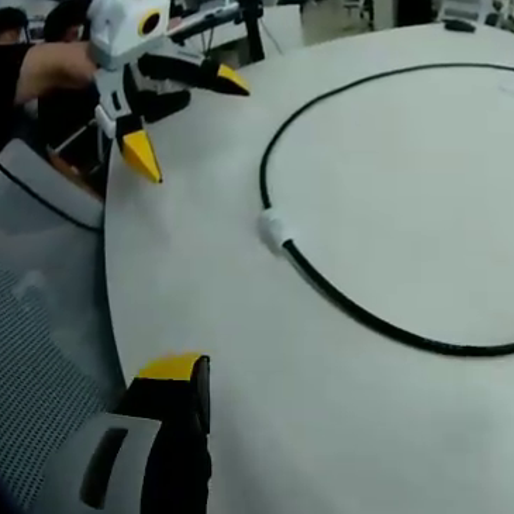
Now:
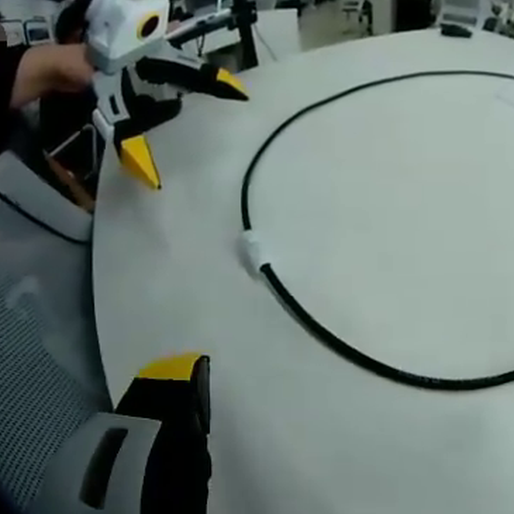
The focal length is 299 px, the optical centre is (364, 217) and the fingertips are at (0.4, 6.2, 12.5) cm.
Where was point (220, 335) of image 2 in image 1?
[231, 324]
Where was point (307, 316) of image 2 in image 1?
[331, 289]
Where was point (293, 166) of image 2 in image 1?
[306, 153]
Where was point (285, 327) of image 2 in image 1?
[300, 308]
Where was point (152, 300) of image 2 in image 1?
[161, 293]
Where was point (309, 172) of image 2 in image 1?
[322, 158]
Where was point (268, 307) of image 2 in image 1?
[290, 283]
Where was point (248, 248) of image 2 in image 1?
[269, 226]
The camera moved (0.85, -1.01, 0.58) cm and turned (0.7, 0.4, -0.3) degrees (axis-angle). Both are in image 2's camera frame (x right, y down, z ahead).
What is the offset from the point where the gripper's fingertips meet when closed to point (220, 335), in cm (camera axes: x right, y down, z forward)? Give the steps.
Match in image 1: (231, 324)
Lens distortion: too large to triangulate
Estimated depth ≈ 16.8 cm
Right of the camera ≈ -9.4 cm
Down from the camera ≈ 7.7 cm
From the fingertips = (right, down, depth) - fingertips = (-9.4, 7.7, 16.8) - (0.4, 6.2, 12.5) = (-9.8, 1.5, 4.3) cm
Is that point where the fingertips would close? no
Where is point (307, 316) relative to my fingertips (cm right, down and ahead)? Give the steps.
Match in image 1: (331, 289)
Lens distortion: too large to triangulate
Estimated depth ≈ 17.4 cm
Right of the camera ≈ -3.5 cm
Down from the camera ≈ 6.0 cm
From the fingertips = (right, down, depth) - fingertips = (-3.5, 6.0, 17.4) - (0.4, 6.2, 12.5) = (-3.9, -0.2, 4.9) cm
Is that point where the fingertips would close? no
